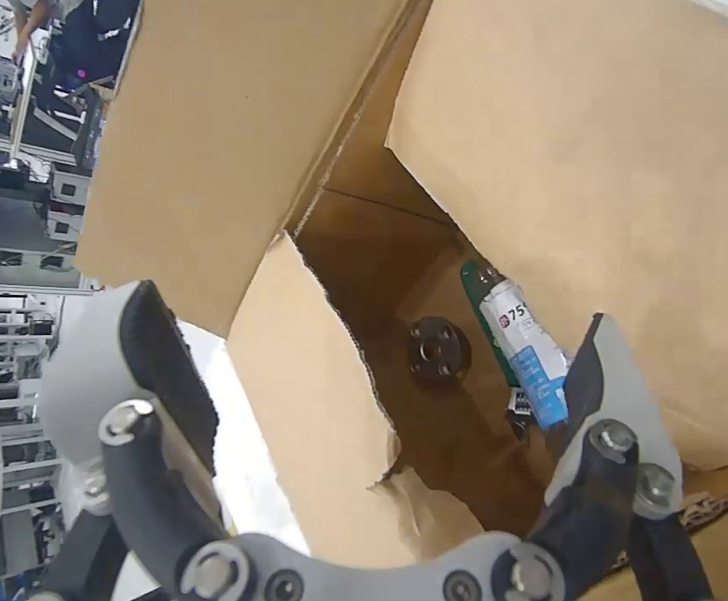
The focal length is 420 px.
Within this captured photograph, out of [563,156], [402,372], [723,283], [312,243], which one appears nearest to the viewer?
[723,283]

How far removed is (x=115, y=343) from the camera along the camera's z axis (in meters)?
0.090

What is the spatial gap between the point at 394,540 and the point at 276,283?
0.546 ft

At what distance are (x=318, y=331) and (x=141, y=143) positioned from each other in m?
0.159

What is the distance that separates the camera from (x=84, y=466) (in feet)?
0.278

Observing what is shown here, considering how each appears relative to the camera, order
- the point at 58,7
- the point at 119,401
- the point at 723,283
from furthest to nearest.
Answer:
1. the point at 58,7
2. the point at 723,283
3. the point at 119,401

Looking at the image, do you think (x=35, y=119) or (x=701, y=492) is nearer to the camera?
(x=701, y=492)

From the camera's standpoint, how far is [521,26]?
160 millimetres

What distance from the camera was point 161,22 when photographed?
0.744 feet

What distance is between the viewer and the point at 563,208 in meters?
0.156

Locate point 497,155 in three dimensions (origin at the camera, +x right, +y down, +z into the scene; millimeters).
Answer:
(59, -65, 183)

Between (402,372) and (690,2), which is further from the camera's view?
(402,372)

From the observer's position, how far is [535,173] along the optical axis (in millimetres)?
166

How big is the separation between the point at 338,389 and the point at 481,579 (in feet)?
0.559

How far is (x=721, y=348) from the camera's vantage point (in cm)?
11.6

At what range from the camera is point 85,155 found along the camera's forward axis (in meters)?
2.518

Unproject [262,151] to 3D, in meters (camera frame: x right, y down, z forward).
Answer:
(-0.062, -0.091, 0.256)

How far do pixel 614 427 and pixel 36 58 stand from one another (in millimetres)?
3276

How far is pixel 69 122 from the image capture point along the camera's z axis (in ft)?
8.474

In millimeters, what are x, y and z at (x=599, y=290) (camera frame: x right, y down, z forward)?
(84, -4, 146)

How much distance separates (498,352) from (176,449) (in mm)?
279

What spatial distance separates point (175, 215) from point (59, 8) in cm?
335.1

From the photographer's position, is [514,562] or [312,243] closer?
[514,562]
